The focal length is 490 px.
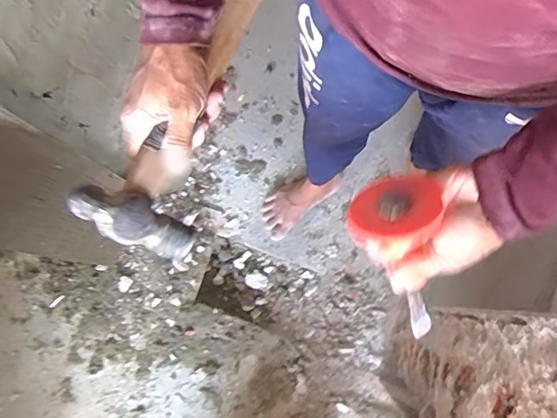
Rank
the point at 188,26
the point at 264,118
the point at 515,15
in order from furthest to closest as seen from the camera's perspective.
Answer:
the point at 264,118, the point at 188,26, the point at 515,15

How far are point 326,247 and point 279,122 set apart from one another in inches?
13.68

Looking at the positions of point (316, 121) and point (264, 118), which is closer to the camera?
point (316, 121)

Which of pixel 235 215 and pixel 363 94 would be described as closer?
pixel 363 94

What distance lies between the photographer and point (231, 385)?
3.758ft

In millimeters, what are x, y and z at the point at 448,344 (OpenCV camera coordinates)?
(225, 179, 648)

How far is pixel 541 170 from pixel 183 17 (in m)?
0.290

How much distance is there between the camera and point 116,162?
41.83 inches

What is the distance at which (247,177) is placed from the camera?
1.252m

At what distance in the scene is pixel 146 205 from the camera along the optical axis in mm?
410

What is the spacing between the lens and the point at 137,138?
413 millimetres

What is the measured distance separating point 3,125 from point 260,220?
2.139 ft

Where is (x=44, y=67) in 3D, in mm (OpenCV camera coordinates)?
(-371, -224, 777)

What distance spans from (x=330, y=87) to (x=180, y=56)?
27.6cm

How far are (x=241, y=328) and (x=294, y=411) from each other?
0.735 feet

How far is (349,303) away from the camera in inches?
46.30

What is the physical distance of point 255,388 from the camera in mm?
1142

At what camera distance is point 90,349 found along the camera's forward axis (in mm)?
1176

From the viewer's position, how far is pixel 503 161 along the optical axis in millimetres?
370

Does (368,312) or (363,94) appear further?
(368,312)

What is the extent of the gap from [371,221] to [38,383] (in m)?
1.081

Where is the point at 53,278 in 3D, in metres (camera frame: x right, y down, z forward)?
(-0.553, 0.171, 1.207)

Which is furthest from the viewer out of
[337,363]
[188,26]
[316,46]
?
[337,363]
